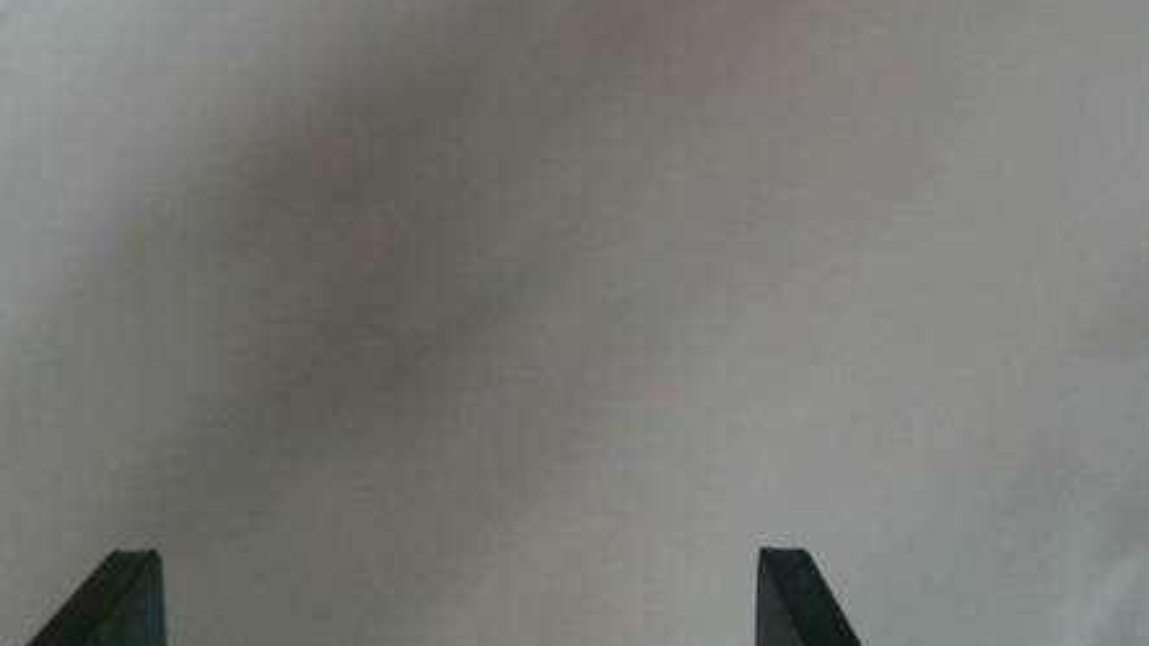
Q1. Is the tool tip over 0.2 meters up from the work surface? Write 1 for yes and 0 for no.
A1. 1

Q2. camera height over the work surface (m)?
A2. 0.404 meters

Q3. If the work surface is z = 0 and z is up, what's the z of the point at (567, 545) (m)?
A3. 0.000 meters

